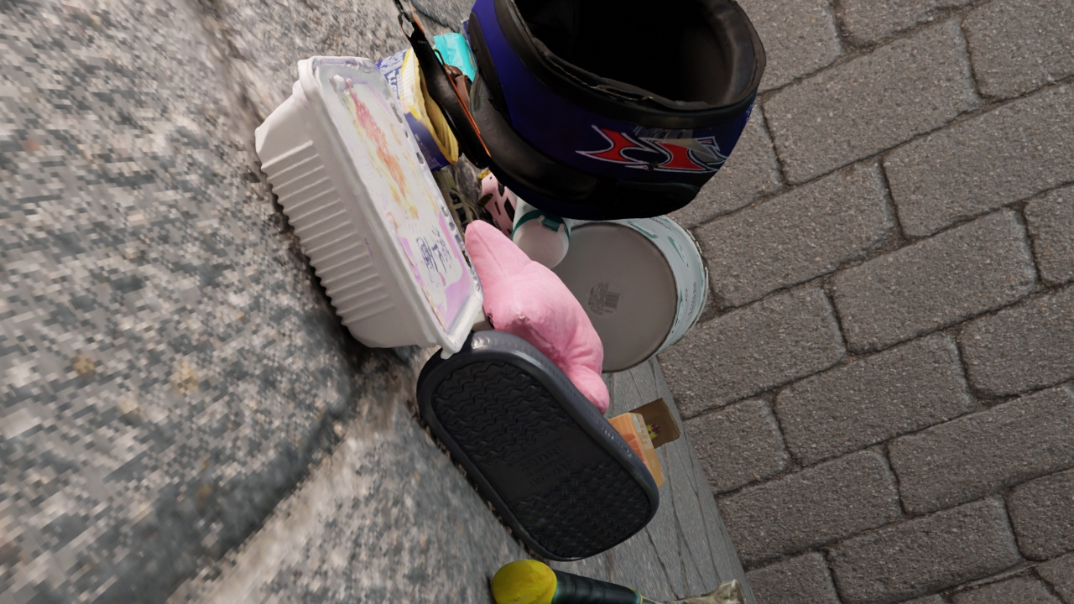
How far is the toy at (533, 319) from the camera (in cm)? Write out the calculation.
Edges: (467, 224), (606, 410)
Physical size: about 19.2 cm
Apparent size = sqrt((606 - 467)^2 + (410 - 224)^2) = 232 px
Focal length: about 770 px
Depth = focal length * physical size / apparent size = 770 * 19.2 / 232 = 63.7 cm
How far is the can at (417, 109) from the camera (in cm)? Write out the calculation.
Edges: (394, 53), (449, 164)
Physical size: about 10.8 cm
Apparent size = sqrt((449 - 394)^2 + (164 - 53)^2) = 124 px
Depth = focal length * physical size / apparent size = 770 * 10.8 / 124 = 67.1 cm
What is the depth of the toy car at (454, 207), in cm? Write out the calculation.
Edges: (432, 171), (463, 240)
Physical size: about 6.9 cm
Apparent size = sqrt((463 - 432)^2 + (240 - 171)^2) = 76 px
Depth = focal length * physical size / apparent size = 770 * 6.9 / 76 = 69.9 cm
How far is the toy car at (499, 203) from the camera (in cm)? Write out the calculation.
Edges: (483, 170), (510, 237)
Physical size: about 8.7 cm
Apparent size = sqrt((510 - 483)^2 + (237 - 170)^2) = 72 px
Depth = focal length * physical size / apparent size = 770 * 8.7 / 72 = 93.0 cm
